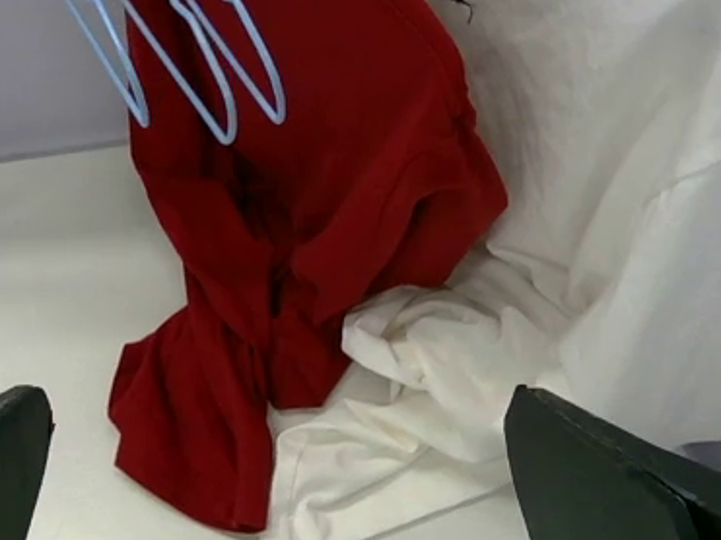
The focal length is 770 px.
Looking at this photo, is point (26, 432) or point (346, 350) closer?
point (26, 432)

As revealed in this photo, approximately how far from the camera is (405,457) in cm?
48.6

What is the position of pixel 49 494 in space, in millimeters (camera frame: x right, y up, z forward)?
(-203, -147, 477)

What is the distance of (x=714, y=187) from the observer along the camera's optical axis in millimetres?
322

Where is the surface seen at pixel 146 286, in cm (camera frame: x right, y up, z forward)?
(-17.3, -1.3, 60.6)

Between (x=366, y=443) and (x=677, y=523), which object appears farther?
(x=366, y=443)

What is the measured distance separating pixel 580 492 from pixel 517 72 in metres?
0.330

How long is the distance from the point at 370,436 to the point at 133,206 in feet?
1.067

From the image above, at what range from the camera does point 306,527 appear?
455mm

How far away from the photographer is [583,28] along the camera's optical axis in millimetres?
362

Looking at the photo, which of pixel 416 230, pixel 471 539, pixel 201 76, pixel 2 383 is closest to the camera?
pixel 416 230

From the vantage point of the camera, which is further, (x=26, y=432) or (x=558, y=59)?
(x=558, y=59)

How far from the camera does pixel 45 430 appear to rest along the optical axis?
14.4 cm

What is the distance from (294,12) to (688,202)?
220 mm

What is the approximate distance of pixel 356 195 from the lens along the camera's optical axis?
16.63 inches

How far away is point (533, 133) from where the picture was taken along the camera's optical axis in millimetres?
413

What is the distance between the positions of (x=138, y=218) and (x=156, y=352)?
0.581 feet

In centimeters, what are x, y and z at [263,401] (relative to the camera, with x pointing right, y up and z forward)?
(-6.6, -8.9, 51.2)

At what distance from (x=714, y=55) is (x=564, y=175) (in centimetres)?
10.3

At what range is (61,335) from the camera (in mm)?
570

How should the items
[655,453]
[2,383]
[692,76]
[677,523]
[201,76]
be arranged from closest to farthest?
[677,523]
[655,453]
[692,76]
[2,383]
[201,76]

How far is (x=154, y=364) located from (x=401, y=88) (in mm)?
270

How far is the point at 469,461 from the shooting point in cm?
47.2
